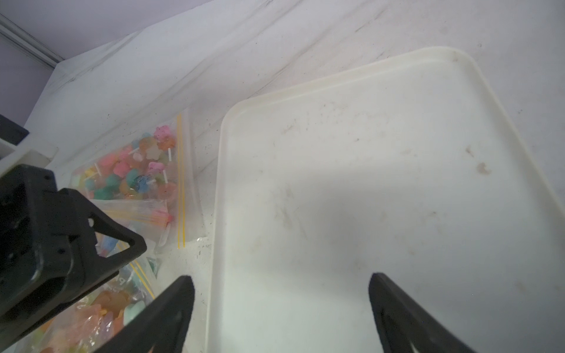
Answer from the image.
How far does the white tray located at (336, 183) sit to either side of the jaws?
Looks like 2.2 in to the right.
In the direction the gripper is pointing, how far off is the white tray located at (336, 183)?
That'd be 4.2 in.
